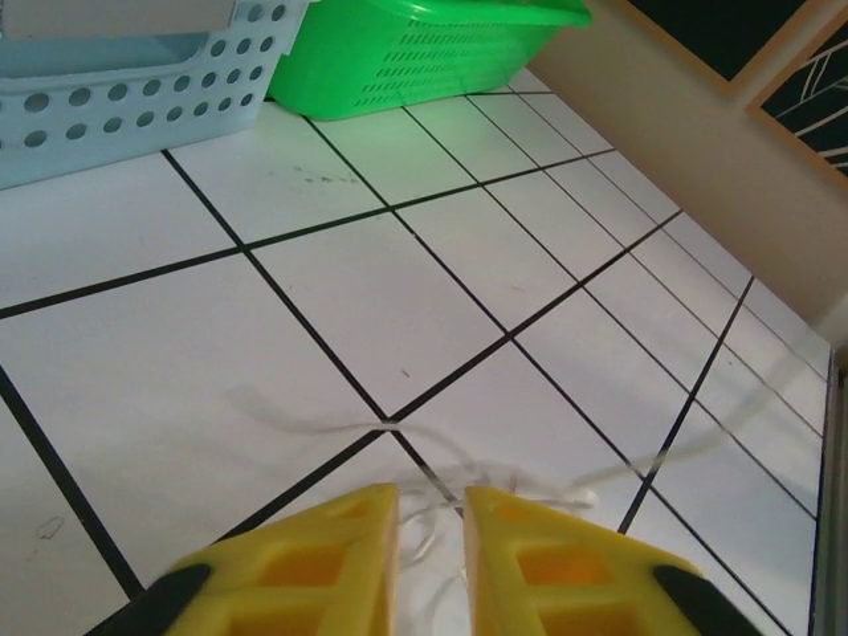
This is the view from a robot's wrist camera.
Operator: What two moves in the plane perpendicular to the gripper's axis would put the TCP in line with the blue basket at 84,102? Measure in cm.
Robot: 12.5 centimeters to the left, 6.0 centimeters up.
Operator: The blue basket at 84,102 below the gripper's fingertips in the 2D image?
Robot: No.
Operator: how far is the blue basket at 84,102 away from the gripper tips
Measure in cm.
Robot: 19.3 centimeters.
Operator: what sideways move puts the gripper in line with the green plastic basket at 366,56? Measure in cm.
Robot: 3.3 centimeters to the left.
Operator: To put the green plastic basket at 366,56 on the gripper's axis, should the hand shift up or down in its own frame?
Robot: Up.
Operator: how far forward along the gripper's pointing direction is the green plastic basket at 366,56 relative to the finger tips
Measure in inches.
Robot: 9.7 inches.
